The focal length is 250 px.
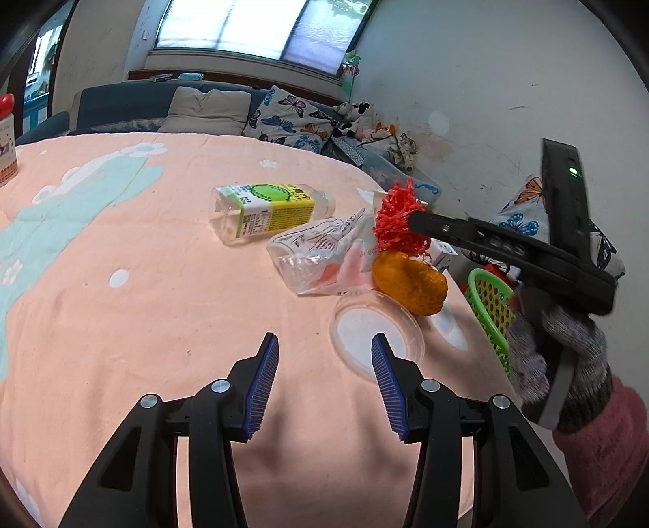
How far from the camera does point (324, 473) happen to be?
125mm

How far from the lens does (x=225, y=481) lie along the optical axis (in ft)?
0.132

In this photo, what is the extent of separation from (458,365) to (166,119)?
6.404 feet

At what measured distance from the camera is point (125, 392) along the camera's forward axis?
11.1 cm

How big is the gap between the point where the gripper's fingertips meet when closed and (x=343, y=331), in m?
0.093

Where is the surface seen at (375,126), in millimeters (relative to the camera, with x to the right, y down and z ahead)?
(383, -1109, 1577)

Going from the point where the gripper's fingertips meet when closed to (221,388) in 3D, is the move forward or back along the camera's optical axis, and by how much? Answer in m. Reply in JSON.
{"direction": "back", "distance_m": 0.057}

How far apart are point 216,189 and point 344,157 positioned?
1597 mm

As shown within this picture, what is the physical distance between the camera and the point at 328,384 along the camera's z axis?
0.581 feet

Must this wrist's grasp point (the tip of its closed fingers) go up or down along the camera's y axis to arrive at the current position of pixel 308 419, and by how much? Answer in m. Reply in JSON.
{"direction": "down", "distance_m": 0.063}

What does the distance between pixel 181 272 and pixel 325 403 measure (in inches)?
6.46

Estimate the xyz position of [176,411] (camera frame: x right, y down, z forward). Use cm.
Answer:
(-5.1, 4.7, 6.6)

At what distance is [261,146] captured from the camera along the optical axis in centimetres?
49.8

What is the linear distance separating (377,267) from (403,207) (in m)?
0.068

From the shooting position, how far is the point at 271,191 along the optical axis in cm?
26.4

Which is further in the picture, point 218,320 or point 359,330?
point 359,330

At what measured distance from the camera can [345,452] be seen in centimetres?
14.0

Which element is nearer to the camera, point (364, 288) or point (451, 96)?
point (364, 288)

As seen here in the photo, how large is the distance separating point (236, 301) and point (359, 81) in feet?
8.038

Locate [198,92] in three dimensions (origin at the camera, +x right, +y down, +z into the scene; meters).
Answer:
(-0.867, -1.274, 1.214)

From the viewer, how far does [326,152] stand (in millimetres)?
1765

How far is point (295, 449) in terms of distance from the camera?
0.133m

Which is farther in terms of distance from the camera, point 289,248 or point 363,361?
point 289,248

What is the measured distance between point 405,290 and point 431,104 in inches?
62.09

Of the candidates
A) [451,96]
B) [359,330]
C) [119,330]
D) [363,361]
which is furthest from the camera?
[451,96]

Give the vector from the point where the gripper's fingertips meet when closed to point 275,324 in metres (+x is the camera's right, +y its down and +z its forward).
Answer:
(-0.039, 0.004, 0.069)

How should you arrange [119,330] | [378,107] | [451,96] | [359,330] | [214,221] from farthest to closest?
1. [378,107]
2. [451,96]
3. [214,221]
4. [359,330]
5. [119,330]
